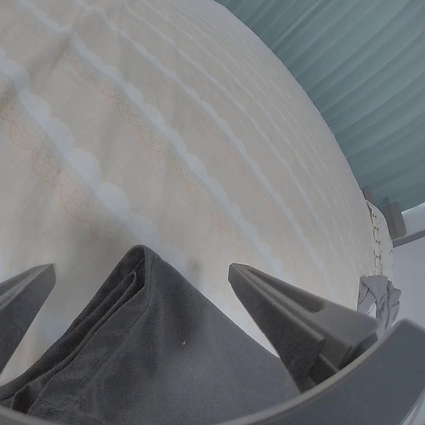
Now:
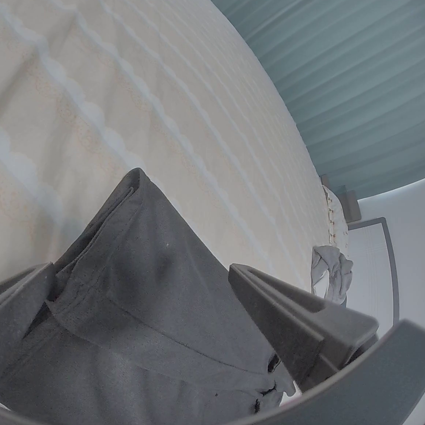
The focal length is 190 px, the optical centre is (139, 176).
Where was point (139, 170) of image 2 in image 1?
[143, 248]
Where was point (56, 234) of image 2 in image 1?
[30, 332]
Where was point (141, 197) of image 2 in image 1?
[145, 290]
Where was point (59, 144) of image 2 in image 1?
[34, 214]
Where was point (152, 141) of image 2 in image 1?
[169, 193]
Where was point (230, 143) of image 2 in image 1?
[271, 176]
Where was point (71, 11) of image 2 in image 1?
[66, 33]
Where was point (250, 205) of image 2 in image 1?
[296, 253]
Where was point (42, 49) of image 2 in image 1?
[22, 84]
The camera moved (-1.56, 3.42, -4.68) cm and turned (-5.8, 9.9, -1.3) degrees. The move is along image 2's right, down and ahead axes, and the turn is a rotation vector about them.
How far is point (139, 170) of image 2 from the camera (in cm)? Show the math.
In image 1: (143, 248)
Lens distortion: small
Corrected for the turn = (143, 248) rotated by (5.8, -9.9, 1.3) degrees = (109, 227)
Disparity in y = 227 - 170 = 57 px
Pixels from centre = 227 - 176 = 51 px
Depth = (focal length · move down - pixels from centre · move ahead) / disparity = (190 · 3.42 - 51 · (-4.68)) / 57 = (649.8 - (-238.68)) / 57 = 888.48 / 57 = 15.6 cm
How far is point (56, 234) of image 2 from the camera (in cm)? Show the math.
In image 1: (30, 332)
Lens distortion: too large to triangulate
Depth by eye ≈ 11.6 cm
